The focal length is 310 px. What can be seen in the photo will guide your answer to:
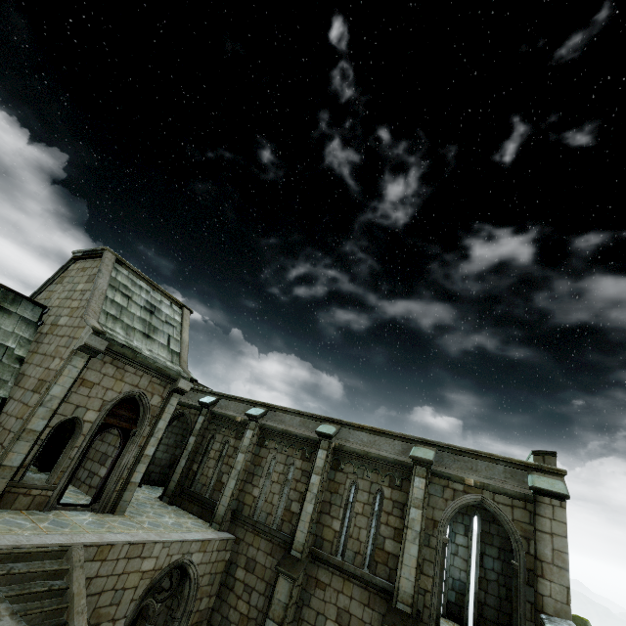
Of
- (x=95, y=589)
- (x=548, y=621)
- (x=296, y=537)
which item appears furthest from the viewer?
(x=296, y=537)

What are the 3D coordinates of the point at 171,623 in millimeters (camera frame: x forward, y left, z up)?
(10219, 4614, -10139)

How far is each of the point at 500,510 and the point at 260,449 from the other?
9165 millimetres

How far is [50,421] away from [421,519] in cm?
1147

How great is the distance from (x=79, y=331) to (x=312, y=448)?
9407 millimetres

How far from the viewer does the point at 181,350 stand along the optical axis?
44.1ft

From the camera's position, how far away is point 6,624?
14.2ft

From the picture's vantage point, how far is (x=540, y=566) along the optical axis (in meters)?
8.24

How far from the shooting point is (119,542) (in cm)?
841

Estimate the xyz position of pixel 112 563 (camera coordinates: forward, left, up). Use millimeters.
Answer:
(8289, 5297, -6644)

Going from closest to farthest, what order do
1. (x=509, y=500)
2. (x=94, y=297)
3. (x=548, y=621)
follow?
(x=548, y=621) → (x=509, y=500) → (x=94, y=297)

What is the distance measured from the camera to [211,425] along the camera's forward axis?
15711mm

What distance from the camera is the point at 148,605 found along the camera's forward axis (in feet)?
31.3

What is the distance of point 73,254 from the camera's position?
13.1 m

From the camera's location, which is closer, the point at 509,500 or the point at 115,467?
the point at 509,500

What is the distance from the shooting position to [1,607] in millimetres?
4605

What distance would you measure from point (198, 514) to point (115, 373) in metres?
7.56

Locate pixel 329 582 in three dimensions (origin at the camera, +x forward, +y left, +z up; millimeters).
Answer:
(10375, -535, -8932)

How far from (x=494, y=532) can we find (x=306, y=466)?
735 centimetres

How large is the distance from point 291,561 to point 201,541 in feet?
10.6

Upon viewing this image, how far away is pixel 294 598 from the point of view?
33.6ft

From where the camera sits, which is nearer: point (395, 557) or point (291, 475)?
point (395, 557)
